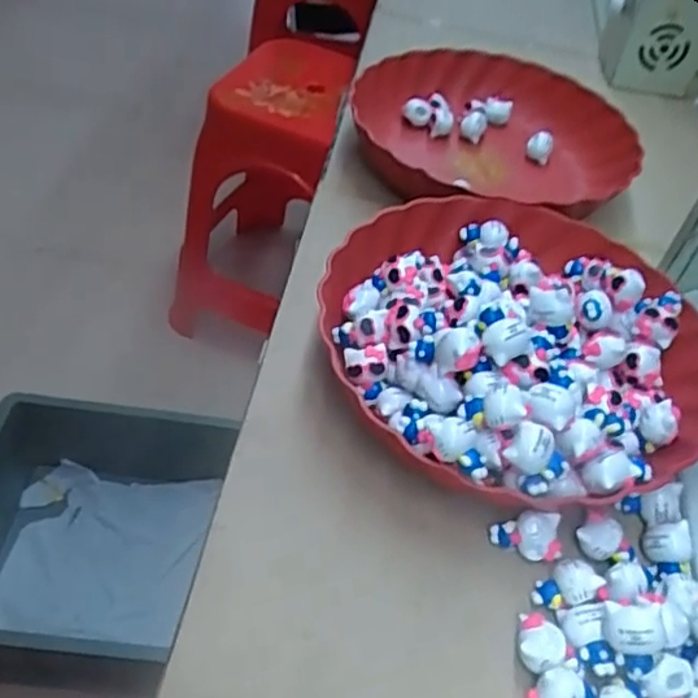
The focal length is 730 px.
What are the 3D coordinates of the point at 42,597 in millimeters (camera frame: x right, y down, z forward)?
(-434, 351, 1027)

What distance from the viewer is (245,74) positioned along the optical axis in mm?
1213

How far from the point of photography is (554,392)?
0.37 m

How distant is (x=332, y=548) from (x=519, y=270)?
0.22m

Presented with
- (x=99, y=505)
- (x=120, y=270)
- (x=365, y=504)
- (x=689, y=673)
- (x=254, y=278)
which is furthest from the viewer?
(x=254, y=278)

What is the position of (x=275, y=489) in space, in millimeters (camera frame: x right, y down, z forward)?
(-40, 77, 397)

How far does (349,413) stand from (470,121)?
0.34 meters

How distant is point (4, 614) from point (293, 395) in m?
0.79

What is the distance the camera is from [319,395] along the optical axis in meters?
0.44

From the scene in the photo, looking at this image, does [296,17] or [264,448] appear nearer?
[264,448]

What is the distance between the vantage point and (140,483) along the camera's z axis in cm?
114.8

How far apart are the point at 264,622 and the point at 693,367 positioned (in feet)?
1.00

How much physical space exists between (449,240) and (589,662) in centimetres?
29.6

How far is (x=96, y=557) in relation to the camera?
1.09 meters

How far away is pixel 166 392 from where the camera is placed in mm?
1510

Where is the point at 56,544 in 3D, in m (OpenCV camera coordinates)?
(-0.442, 0.295, 1.096)

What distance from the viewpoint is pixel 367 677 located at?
33.6cm

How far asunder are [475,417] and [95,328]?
1.33m

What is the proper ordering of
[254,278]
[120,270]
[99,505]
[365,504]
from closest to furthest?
[365,504]
[99,505]
[120,270]
[254,278]

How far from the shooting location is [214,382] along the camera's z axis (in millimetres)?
1490

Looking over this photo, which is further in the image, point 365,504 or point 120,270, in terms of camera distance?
point 120,270

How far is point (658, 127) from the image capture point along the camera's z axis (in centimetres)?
78.0
